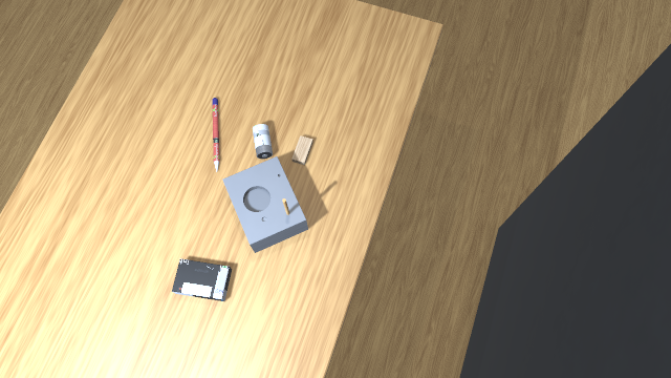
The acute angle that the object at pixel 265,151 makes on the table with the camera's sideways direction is 79°.
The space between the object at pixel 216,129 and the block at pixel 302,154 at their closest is 5 in.
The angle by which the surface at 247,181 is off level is 1°.
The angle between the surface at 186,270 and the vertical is 90°.
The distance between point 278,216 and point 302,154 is 5 in.
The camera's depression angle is 70°.
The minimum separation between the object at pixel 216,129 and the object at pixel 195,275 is 6 in.
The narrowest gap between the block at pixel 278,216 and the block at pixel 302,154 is 1 in.
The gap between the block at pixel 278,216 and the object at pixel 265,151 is 1 in.
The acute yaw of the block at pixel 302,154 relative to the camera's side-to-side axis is 73°.
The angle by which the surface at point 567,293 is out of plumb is 0°.
